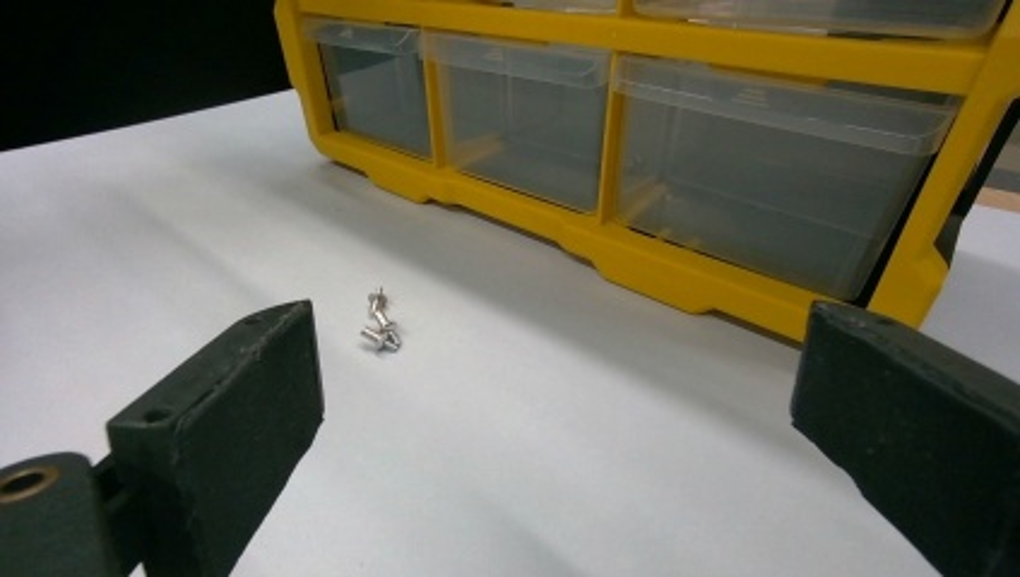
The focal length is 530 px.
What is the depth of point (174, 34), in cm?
96.6
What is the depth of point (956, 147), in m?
0.154
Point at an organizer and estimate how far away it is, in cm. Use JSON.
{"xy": [742, 162], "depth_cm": 21.1}
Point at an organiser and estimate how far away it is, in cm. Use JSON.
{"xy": [773, 164], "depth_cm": 20.4}
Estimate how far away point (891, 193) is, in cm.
18.0
